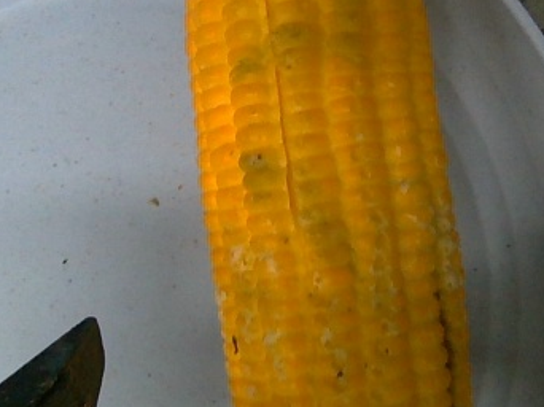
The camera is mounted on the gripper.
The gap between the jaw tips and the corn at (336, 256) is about 1.2 cm.
